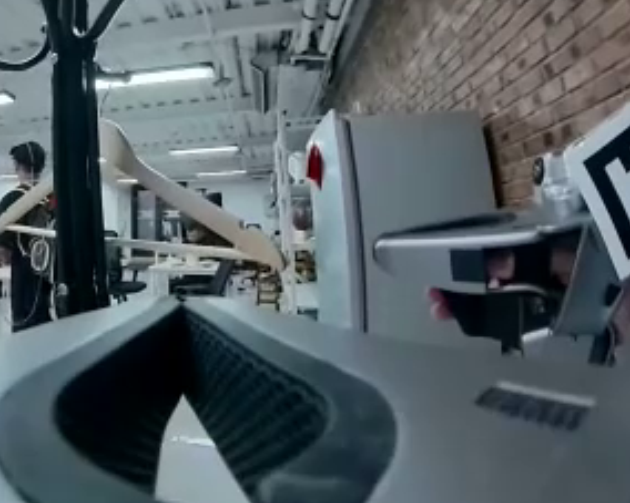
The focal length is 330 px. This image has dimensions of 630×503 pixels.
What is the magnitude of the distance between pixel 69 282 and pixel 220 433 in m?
0.26

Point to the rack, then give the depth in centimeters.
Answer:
(76, 134), 25.3 centimeters

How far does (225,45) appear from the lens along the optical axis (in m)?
2.60

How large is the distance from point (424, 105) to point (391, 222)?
972 millimetres

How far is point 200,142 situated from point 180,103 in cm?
54.9

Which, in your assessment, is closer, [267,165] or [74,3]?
[74,3]

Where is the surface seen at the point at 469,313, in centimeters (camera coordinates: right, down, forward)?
(9.7, 4.1, 22.9)

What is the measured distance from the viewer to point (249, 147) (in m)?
3.81

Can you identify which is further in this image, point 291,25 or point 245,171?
point 245,171

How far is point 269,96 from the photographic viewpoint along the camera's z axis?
131.62 inches

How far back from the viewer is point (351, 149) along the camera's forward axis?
3.401 ft

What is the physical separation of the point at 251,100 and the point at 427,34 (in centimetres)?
253.0

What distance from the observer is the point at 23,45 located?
1.78 m

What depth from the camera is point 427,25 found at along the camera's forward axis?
1.52m

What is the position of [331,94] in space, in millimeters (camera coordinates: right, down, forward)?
(258, -1642, 3440)

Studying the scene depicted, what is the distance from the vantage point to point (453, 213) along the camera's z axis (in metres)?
1.19

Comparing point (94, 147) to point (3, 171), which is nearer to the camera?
point (94, 147)

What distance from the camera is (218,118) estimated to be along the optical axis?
140.86 inches
